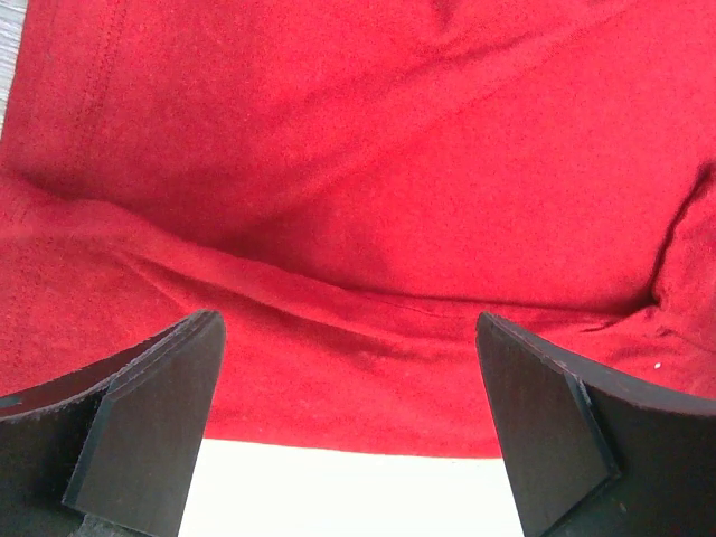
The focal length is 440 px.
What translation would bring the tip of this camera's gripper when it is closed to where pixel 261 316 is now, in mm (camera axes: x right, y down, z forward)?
(-47, 5, 76)

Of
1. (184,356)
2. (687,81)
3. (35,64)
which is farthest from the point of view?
(687,81)

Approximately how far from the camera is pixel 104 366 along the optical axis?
0.10 m

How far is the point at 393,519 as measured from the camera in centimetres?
27.9

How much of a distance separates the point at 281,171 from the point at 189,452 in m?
0.14

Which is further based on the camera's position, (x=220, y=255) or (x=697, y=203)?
(x=697, y=203)

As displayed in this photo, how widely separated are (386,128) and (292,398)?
0.501 feet

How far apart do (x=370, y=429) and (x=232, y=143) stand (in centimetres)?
17.5

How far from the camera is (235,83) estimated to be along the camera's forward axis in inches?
8.08

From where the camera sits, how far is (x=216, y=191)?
21.1 centimetres

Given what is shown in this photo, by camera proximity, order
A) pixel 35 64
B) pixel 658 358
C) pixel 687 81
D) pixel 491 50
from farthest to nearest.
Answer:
pixel 658 358
pixel 687 81
pixel 491 50
pixel 35 64

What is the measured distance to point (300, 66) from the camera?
21.1 cm

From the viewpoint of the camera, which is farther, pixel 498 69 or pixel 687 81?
pixel 687 81

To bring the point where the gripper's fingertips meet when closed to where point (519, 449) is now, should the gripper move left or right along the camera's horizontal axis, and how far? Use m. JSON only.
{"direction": "right", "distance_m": 0.045}

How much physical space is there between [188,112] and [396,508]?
259 millimetres

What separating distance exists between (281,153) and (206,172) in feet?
0.12

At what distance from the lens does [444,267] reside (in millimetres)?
248

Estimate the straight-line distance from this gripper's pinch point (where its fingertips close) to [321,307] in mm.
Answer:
80

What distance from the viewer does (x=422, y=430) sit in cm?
26.8

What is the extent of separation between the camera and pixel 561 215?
0.857 feet

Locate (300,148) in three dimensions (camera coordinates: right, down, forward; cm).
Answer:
(-2.9, -6.1, 21.8)

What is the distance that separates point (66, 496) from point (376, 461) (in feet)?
0.73

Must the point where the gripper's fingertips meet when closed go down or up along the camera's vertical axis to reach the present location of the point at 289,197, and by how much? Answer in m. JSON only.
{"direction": "up", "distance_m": 0.055}

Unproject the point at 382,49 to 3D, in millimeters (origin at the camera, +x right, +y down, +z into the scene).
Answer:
(11, -110, 217)

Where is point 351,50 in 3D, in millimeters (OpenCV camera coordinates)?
(-4, -108, 215)

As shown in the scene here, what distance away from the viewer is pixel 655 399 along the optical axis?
0.08 meters

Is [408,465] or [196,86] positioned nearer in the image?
[196,86]
